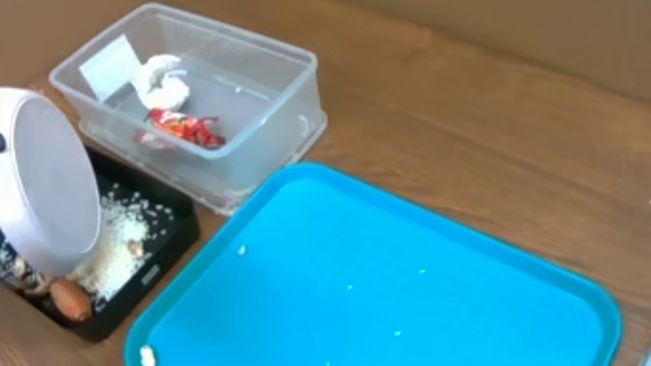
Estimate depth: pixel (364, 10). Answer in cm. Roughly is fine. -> 96
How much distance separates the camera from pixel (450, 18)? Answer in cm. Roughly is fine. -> 86
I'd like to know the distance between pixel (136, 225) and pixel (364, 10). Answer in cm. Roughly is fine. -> 47
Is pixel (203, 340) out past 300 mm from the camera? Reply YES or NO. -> YES
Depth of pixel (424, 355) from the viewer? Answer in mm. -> 571
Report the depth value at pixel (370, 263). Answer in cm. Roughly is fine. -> 65
